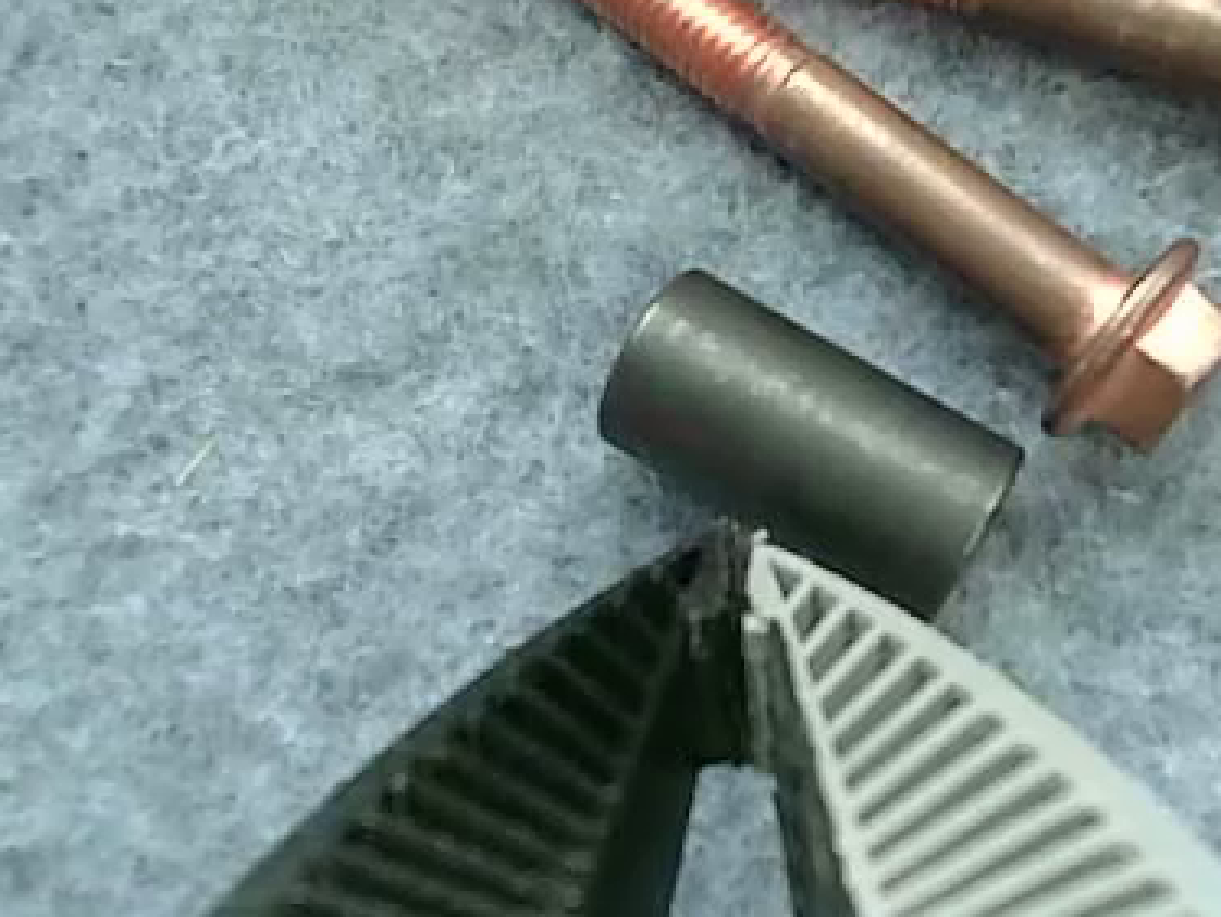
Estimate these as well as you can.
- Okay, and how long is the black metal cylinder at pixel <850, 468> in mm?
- Judging from the image, the black metal cylinder at pixel <850, 468> is about 34mm long.
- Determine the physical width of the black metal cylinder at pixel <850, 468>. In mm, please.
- The estimated width of the black metal cylinder at pixel <850, 468> is 16mm.
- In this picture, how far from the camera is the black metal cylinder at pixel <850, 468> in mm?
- The z-distance from the camera to the black metal cylinder at pixel <850, 468> is 122mm.
